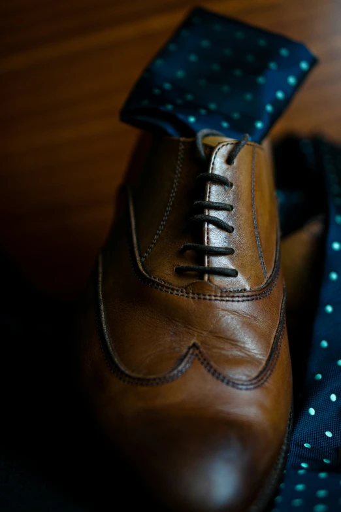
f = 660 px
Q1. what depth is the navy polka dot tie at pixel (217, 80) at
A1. The camera is 376 mm from the navy polka dot tie at pixel (217, 80).

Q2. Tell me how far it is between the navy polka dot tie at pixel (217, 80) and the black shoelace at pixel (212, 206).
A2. They're about 106 mm apart.

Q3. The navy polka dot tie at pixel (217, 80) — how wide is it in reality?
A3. Probably around 74 mm.

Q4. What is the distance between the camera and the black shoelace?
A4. Roughly 304 mm.

